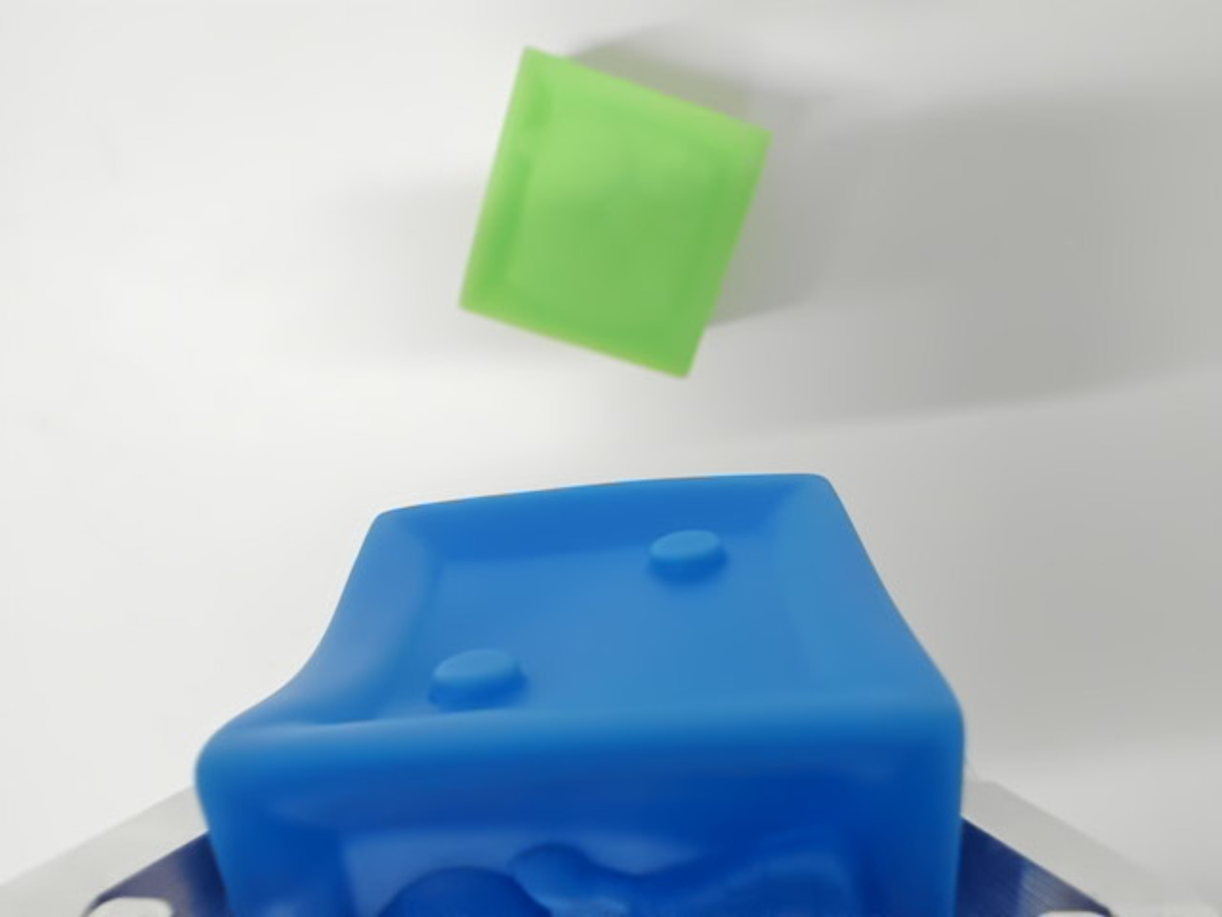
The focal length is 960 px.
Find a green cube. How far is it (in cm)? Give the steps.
Location: (621, 186)
Edge pixels: (569, 341), (649, 90)
Size in the image = sqrt((649 - 569)**2 + (341 - 90)**2) = 263 px
True size ~ 5.4 cm
Depth = focal length * true size / size in the image = 960 * 5.4 / 263 = 19.7 cm
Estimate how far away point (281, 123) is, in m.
0.248
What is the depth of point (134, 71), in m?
0.245
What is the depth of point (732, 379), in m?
0.266
